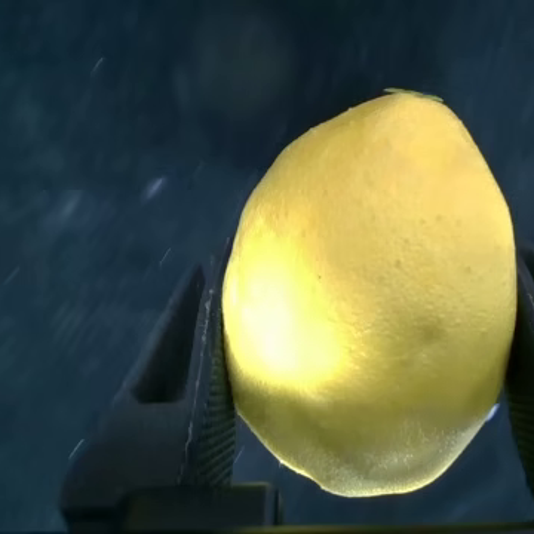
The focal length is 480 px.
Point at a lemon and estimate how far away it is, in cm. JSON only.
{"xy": [368, 287], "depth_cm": 8.4}
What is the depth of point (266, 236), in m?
0.093
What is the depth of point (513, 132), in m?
0.193
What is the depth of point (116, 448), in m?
0.074
